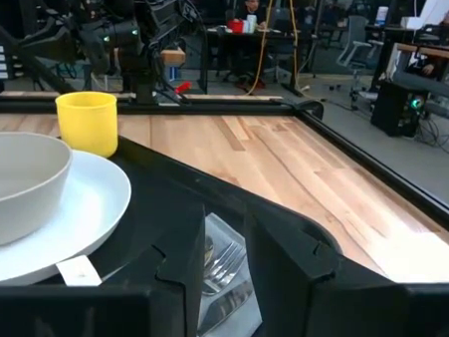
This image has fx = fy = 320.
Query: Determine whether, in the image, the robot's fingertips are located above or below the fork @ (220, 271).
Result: above
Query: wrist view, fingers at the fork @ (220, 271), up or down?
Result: down
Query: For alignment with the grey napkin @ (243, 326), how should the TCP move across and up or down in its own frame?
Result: right by 2.1 centimeters and down by 14.4 centimeters
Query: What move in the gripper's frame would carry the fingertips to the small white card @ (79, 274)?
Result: left by 11.3 centimeters, down by 12.3 centimeters and forward by 12.4 centimeters
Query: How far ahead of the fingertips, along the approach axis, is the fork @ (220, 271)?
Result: roughly 14.9 centimeters
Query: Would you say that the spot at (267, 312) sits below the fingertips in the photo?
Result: yes
